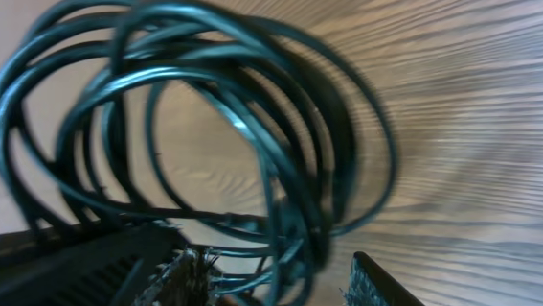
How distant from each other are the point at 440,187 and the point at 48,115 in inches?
35.76

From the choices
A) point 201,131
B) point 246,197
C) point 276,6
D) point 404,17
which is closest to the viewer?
point 404,17

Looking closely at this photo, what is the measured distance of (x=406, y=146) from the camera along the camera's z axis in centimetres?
23.8

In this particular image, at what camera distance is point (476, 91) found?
0.645ft

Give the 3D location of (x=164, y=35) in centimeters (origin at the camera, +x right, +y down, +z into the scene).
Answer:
(-3.7, -4.1, 10.9)

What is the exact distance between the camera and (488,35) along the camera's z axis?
0.189 m

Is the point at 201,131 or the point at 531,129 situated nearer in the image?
the point at 531,129

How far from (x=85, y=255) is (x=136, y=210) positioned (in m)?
0.026

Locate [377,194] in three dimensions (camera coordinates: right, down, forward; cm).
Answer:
(9.1, 3.5, 26.2)

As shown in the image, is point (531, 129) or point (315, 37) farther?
point (315, 37)

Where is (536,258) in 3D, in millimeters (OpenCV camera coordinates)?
(156, 62, 176)

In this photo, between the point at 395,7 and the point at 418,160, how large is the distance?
4.76 inches

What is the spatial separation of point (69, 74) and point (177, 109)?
412mm

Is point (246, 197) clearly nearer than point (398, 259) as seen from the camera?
No

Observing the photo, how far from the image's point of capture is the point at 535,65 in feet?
0.563

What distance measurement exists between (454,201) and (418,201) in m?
0.027

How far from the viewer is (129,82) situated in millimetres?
112

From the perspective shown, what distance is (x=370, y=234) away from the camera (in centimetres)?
27.0

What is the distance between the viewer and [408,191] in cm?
23.9

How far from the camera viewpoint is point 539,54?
0.170 m

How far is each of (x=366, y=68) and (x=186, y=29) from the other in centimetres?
19.5

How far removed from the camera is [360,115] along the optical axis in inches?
10.69

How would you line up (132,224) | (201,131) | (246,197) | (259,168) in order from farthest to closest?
(201,131) → (246,197) → (259,168) → (132,224)
